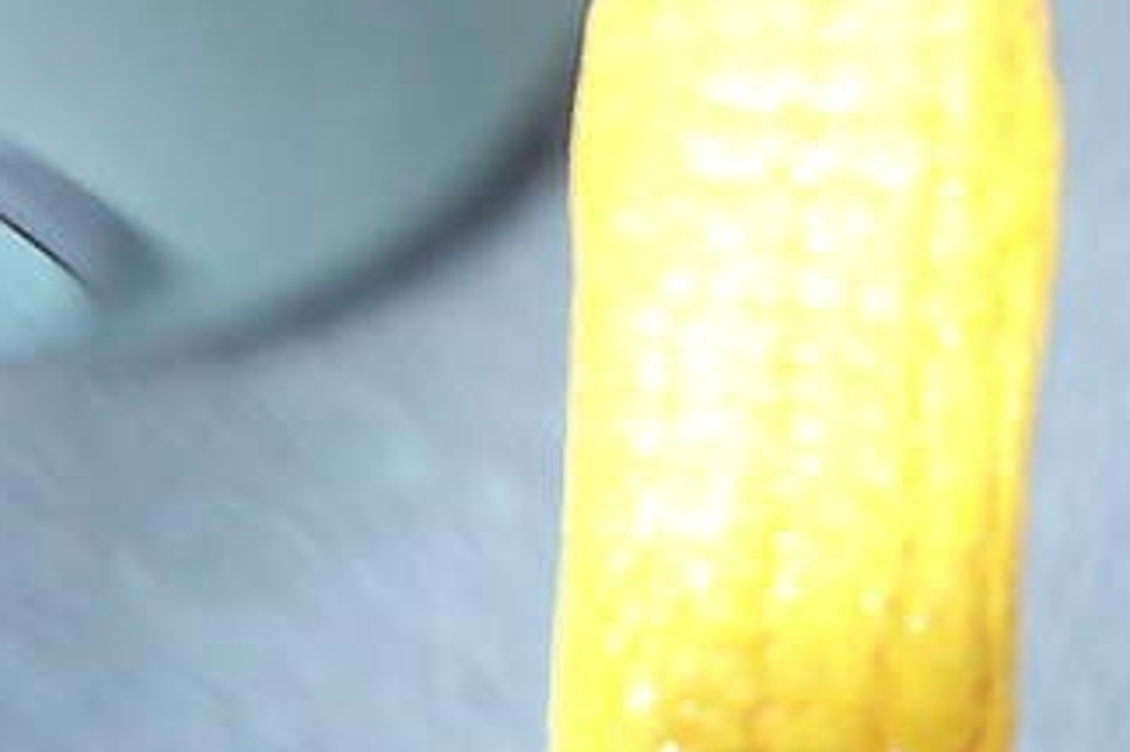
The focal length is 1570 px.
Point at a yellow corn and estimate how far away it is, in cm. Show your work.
Location: (813, 103)
Edge pixels: (569, 470), (1019, 487)
Span in the image = sqrt((1019 - 569)**2 + (487 - 470)**2) = 450 px
True span ~ 3.5 cm
Distance = focal length * true span / span in the image = 1570 * 3.5 / 450 = 12.2 cm
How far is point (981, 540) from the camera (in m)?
0.117
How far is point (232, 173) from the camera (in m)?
0.284
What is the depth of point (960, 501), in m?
0.116
